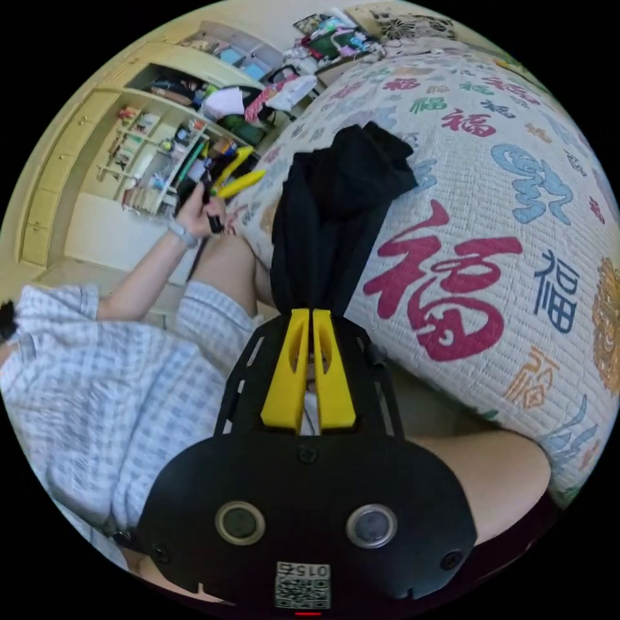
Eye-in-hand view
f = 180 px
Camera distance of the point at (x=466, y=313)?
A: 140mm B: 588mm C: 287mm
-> A
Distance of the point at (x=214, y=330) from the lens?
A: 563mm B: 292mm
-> B
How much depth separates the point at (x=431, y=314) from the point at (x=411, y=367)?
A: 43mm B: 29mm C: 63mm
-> B
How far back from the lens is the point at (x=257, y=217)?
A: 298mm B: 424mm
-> B
